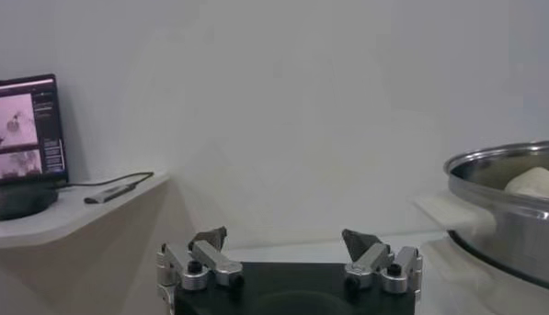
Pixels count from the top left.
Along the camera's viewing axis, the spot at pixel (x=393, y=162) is 25.9 inches out.
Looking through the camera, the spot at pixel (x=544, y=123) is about 24.3 inches away.
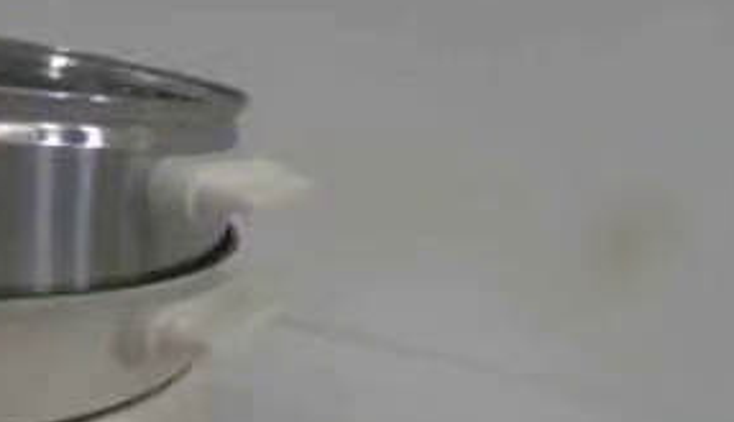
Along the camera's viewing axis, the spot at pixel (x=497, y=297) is 27.6 inches out.
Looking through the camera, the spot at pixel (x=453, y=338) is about 28.1 inches away.
